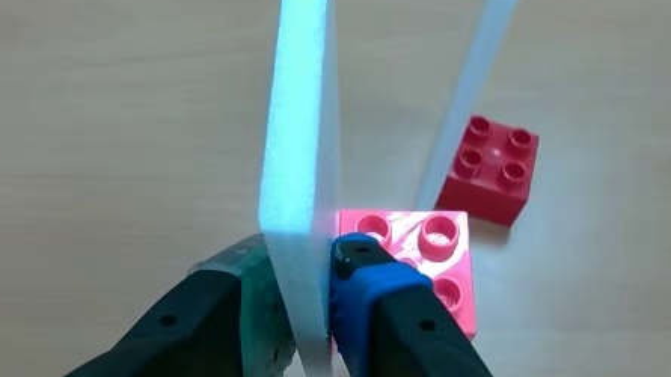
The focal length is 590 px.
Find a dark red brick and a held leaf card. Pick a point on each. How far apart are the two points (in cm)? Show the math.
Dark red brick: at (487, 165), depth ≈ 21.9 cm
Held leaf card: at (302, 94), depth ≈ 7.7 cm
Difference across the image ≈ 5.3 cm
Depth difference = 21.9 − 7.7 = 14.2 cm
Straight-line distance = √(difference across the image² + depth difference²) = √(5.3² + 14.2²) = 15.2 cm
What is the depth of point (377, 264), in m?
0.11
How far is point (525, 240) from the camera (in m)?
0.23
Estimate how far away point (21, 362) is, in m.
0.19
